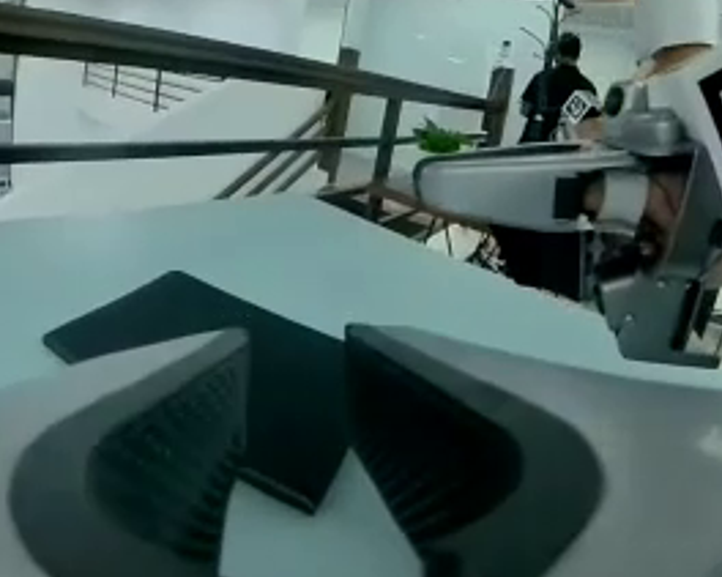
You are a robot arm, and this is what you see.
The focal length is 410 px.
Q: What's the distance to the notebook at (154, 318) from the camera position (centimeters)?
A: I'd say 33.0 cm.
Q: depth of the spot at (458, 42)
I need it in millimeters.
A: 3873 mm.
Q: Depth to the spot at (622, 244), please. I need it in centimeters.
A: It's about 21.1 cm away.
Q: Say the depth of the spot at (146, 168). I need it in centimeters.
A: It's 198.3 cm away.
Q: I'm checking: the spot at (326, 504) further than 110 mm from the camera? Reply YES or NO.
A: YES
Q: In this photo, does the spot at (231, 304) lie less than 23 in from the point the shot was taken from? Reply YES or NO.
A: YES
